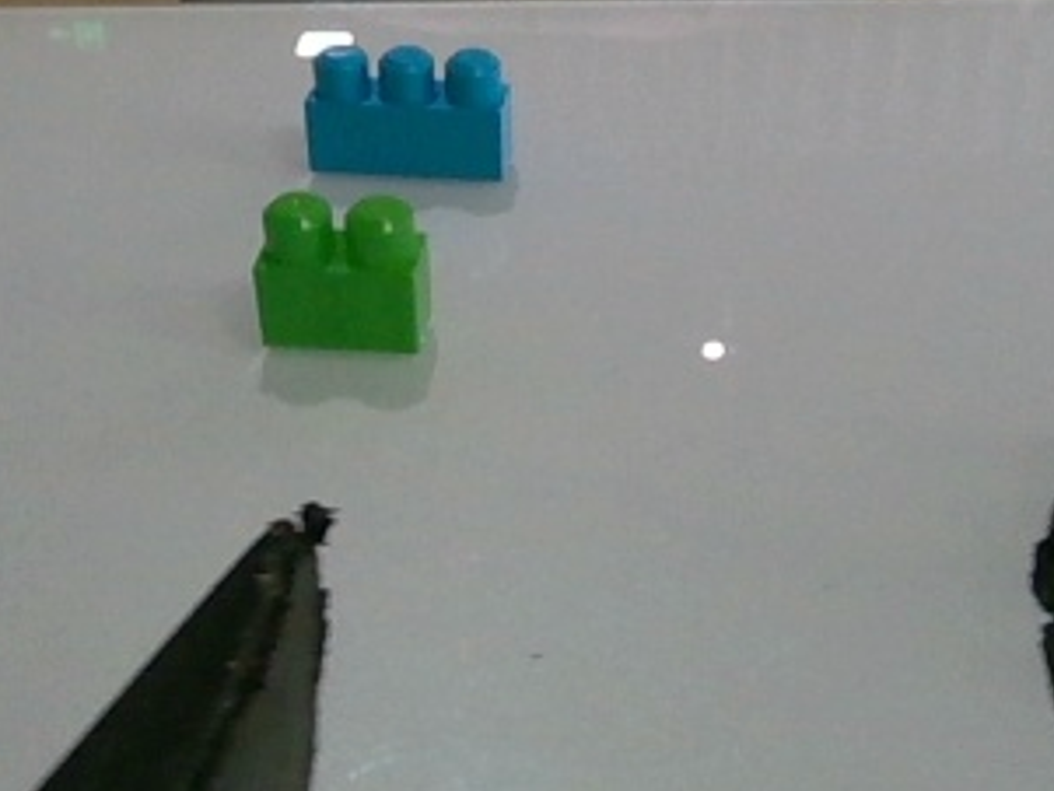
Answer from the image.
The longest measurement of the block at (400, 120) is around 0.097 m.
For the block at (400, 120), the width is 0.063 m.
